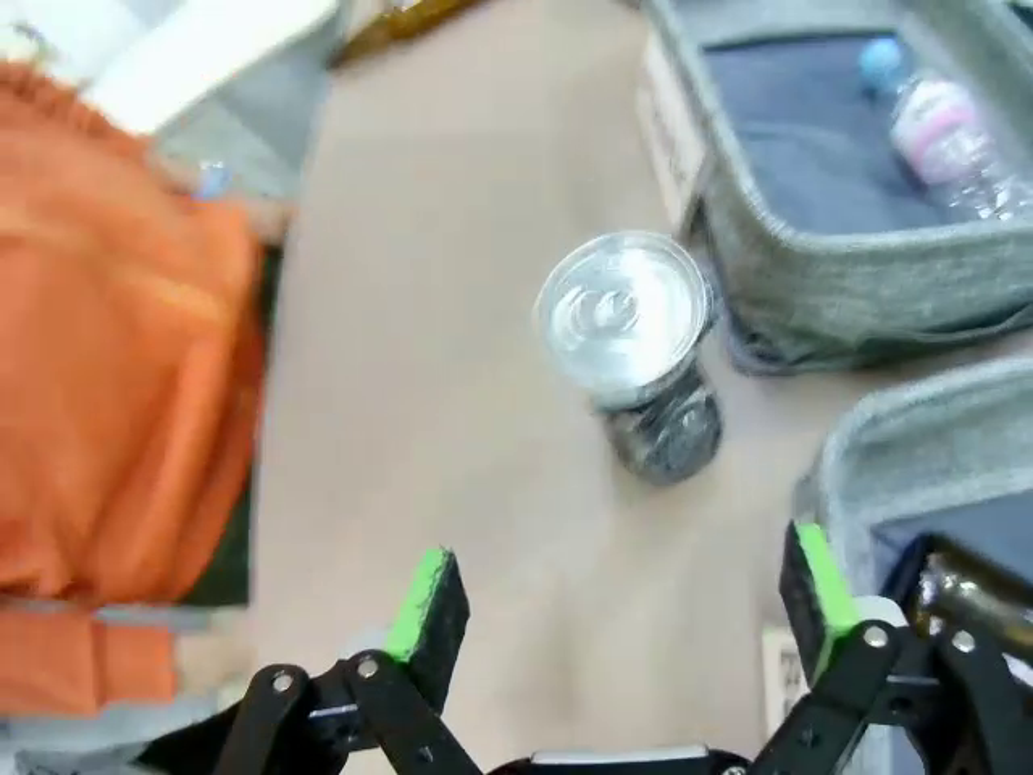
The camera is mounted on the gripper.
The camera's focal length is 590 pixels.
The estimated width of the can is 5 centimeters.
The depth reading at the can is 18 centimeters.
